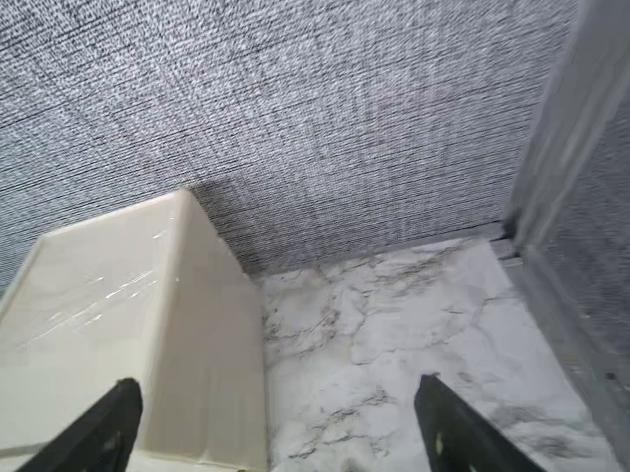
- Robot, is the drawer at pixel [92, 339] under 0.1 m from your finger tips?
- No
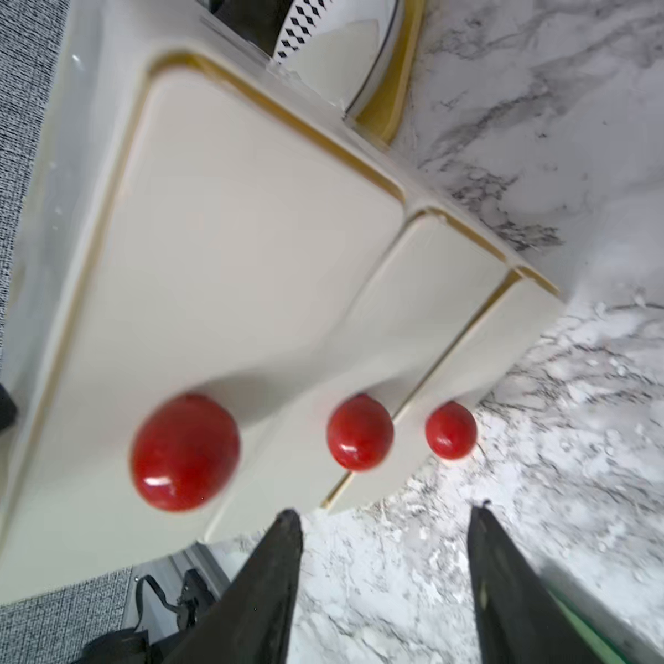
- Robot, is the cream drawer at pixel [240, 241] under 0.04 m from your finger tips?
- No
